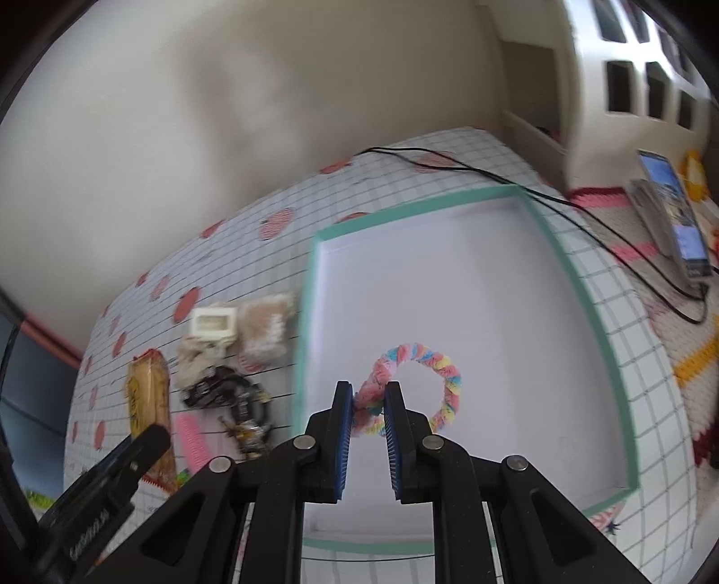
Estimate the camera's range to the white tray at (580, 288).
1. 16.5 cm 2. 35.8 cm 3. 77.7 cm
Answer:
1. 16.5 cm
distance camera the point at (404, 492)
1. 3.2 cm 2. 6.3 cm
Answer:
2. 6.3 cm
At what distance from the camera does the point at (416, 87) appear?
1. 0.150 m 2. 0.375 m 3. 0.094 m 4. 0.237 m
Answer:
2. 0.375 m
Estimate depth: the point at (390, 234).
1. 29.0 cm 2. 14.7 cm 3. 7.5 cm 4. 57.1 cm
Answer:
1. 29.0 cm
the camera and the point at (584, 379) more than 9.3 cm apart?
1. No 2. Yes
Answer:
2. Yes
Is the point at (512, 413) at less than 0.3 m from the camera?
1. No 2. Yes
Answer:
2. Yes
